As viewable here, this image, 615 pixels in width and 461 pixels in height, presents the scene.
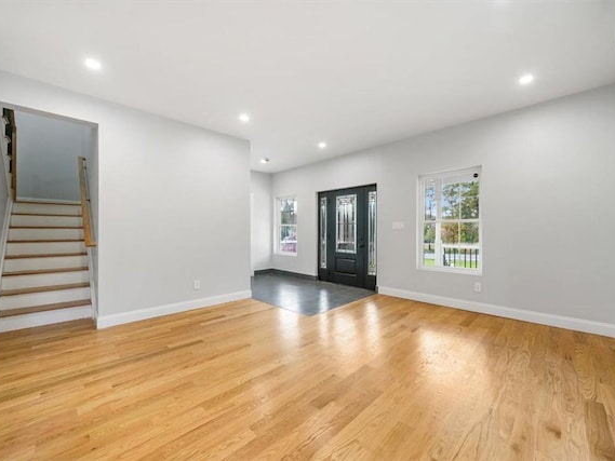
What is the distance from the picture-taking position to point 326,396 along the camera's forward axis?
1.92 metres

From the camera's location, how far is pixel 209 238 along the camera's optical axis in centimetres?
428

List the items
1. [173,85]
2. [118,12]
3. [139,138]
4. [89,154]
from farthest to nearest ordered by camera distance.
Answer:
[89,154], [139,138], [173,85], [118,12]

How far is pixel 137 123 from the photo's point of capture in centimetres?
361

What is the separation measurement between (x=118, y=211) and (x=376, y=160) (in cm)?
407

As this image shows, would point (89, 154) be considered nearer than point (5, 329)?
No

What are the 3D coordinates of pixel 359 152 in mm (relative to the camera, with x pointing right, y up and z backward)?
(1020, 1517, -5380)

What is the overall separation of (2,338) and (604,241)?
6.46 meters

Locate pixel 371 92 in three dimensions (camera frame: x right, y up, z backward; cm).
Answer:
(72, 156, -311)

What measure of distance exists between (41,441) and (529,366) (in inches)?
134

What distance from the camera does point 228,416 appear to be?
1740 mm

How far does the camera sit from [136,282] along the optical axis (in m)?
3.58

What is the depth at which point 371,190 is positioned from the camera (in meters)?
5.29

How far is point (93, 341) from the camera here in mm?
2936

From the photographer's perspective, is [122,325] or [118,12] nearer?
[118,12]

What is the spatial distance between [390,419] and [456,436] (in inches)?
14.1

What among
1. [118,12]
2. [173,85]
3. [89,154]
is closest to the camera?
[118,12]

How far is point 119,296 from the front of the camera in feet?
11.3

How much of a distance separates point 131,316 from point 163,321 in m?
0.38

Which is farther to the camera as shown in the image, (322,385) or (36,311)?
(36,311)

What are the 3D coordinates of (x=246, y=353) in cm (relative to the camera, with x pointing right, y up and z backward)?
(-56, -116, -262)

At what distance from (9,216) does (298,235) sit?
16.0 feet

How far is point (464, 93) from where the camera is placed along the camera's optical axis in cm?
308
